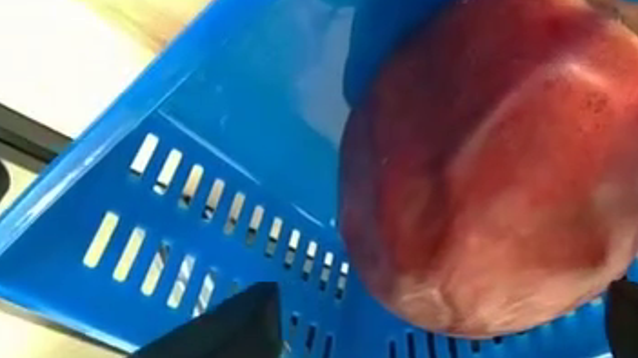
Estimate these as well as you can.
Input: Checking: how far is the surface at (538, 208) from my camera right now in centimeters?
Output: 8.9 centimeters
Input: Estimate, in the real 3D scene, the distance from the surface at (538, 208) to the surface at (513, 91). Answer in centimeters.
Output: 1.9 centimeters
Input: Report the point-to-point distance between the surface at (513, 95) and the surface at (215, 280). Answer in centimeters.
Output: 9.3 centimeters
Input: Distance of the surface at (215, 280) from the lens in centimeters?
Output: 15.1 centimeters
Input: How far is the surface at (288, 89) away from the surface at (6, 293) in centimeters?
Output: 7.4 centimeters
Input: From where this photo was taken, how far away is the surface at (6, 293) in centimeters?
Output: 11.5 centimeters
